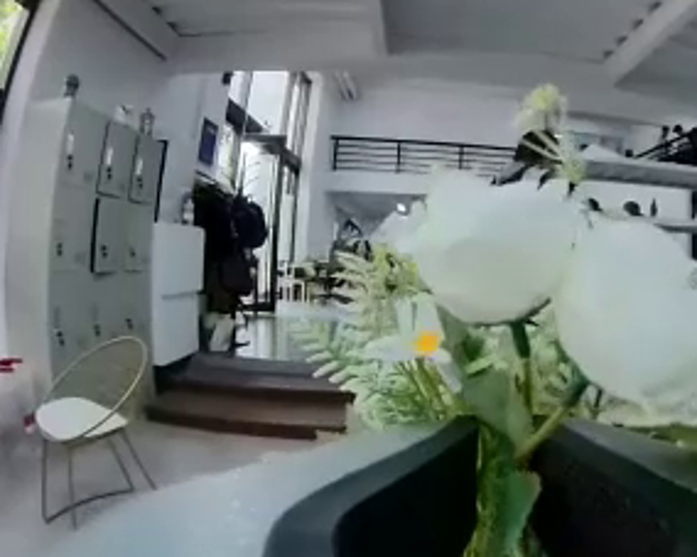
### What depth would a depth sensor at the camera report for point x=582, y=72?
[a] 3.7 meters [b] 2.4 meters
[b] 2.4 meters

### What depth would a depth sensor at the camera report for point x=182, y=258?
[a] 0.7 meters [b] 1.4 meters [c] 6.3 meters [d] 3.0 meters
[d] 3.0 meters

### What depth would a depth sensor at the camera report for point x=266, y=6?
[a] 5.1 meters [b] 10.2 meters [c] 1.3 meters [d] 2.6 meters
[d] 2.6 meters

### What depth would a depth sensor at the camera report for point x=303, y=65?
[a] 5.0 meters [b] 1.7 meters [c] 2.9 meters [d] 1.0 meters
[c] 2.9 meters

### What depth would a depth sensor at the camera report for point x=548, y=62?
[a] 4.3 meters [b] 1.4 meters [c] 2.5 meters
[c] 2.5 meters

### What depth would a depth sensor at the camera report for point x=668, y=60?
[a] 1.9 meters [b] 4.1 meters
[a] 1.9 meters

